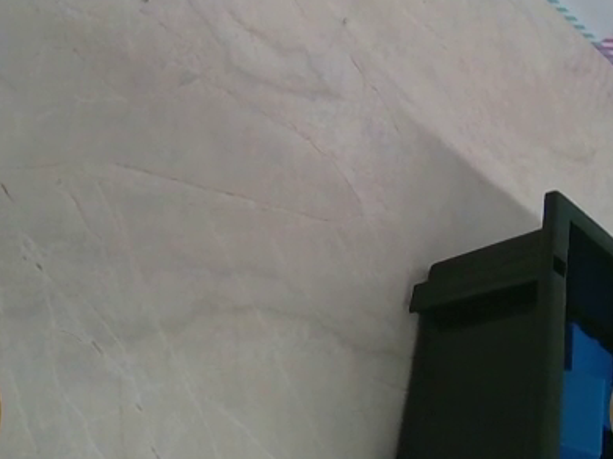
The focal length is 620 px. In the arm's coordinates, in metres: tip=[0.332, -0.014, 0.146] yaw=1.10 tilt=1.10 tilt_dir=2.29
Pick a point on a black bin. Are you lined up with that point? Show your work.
Black bin: pixel (477, 453)
Spot straight below the gripper: (51, 448)
Error right in the picture: about 0.134 m
Error up in the picture: about 0.001 m
Picture right, in the arm's axes = (cos(yaw), sin(yaw)) = (cos(1.10), sin(1.10)) = (0.454, 0.891)
Picture up, in the arm's axes = (-sin(yaw), cos(yaw)) = (-0.891, 0.454)
Move = error right * picture right + error up * picture up = 0.134 * (0.454, 0.891) + 0.001 * (-0.891, 0.454) = (0.060, 0.120) m
New position = tip + move = (0.332, -0.014) + (0.060, 0.120) = (0.392, 0.106) m
Distance to move = sqrt(0.060^2 + 0.120^2) = 0.134 m
Lined up (within 0.02 m)? 0.134 >= 0.02, so no
